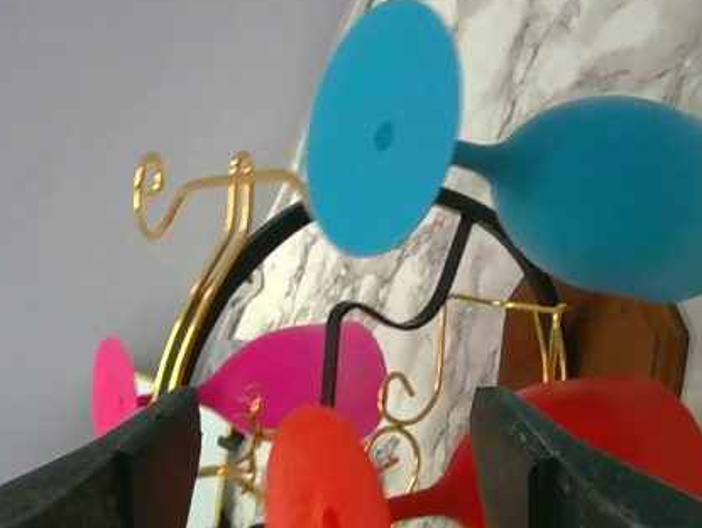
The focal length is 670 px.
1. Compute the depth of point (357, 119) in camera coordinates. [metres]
0.210 meters
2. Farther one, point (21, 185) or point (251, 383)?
Point (21, 185)
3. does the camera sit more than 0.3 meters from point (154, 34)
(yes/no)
Yes
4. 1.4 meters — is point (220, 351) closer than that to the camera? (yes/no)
Yes
